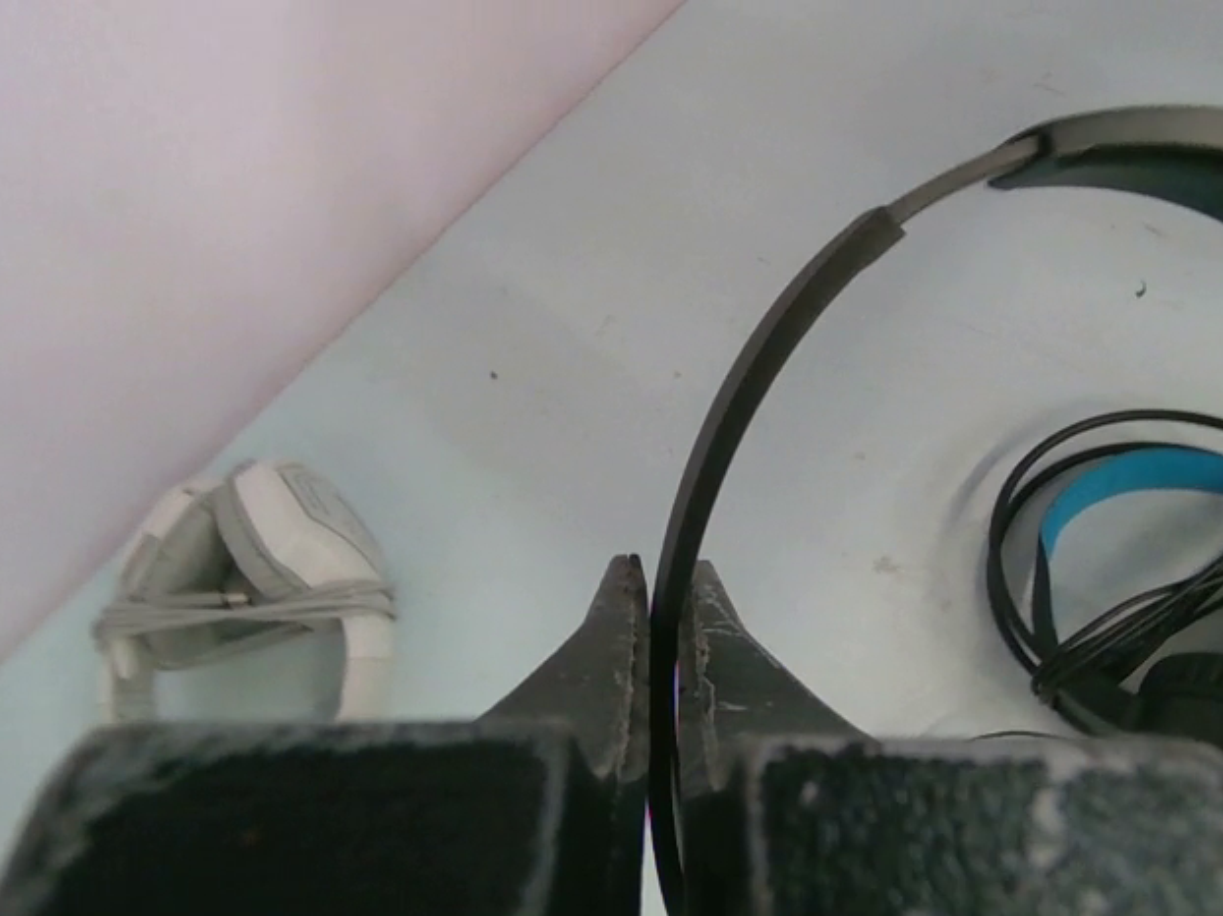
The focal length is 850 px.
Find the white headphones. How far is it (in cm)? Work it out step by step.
Position in the image: (256, 569)
Endpoints: (118, 592), (391, 589)
Size in the image = sqrt((391 - 118)^2 + (592 - 589)^2) = 273 px
Actual size: about 15.3 cm
Distance from the camera = focal length * actual size / size in the image = 850 * 15.3 / 273 = 47.6 cm
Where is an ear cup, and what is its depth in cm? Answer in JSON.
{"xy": [1206, 688], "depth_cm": 35.2}
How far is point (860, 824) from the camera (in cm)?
3.2
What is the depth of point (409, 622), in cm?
53.7
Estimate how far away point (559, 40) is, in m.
0.656
